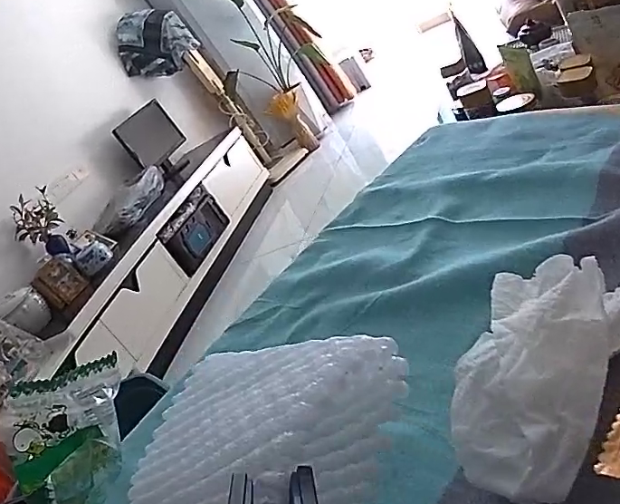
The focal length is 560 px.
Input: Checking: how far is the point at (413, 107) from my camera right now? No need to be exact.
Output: 306cm.
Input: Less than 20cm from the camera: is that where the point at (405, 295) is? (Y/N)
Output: N.
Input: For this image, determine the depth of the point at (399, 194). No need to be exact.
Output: 36cm.
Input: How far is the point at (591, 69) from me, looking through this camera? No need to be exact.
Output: 84cm.
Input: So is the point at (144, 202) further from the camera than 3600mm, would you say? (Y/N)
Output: N.
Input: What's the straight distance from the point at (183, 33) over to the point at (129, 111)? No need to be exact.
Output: 60cm.
